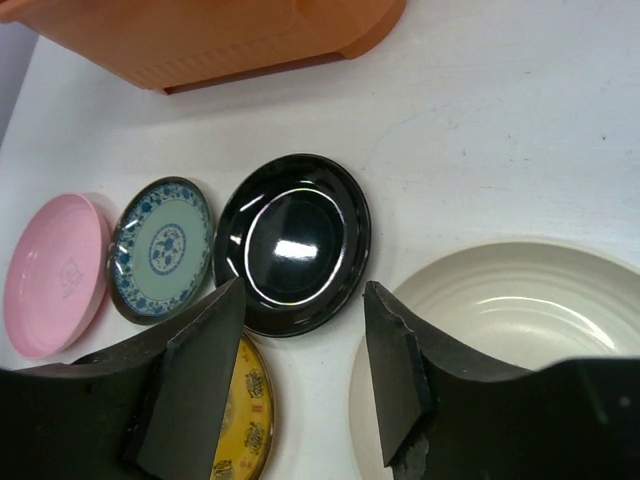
* **TCP lateral offset to the cream round plate seen at (532, 304):** Right 13 centimeters.
* **the glossy black plate seen at (294, 230) horizontal side vs hand:** Left.
* **TCP to the cream round plate seen at (532, 304) along tool axis:** 4 centimeters.
* **the yellow-gold patterned plate seen at (247, 424) lateral displacement:** Left 5 centimeters.
* **left or right the blue-patterned plate seen at (161, 244):** Left.
